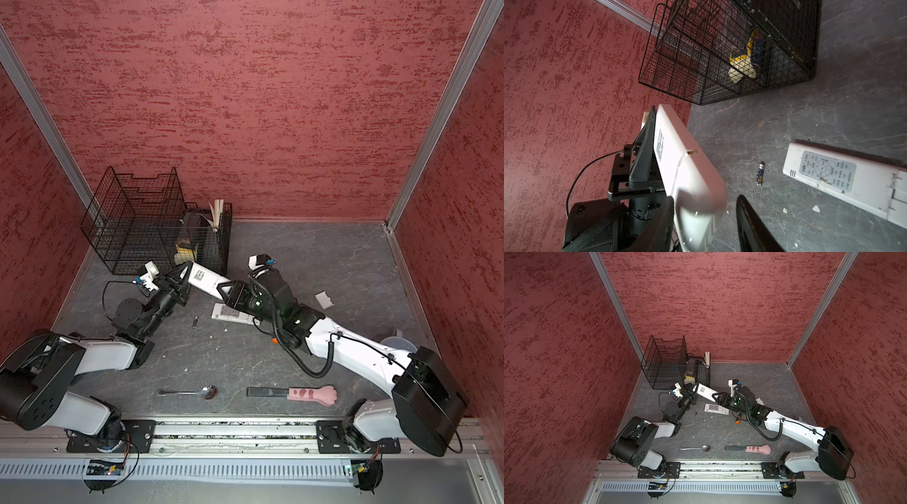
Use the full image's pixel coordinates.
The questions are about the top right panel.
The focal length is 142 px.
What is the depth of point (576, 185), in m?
0.50
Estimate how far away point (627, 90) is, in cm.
59.0
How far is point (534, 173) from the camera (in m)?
0.45
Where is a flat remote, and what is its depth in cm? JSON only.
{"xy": [831, 175], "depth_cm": 19.4}
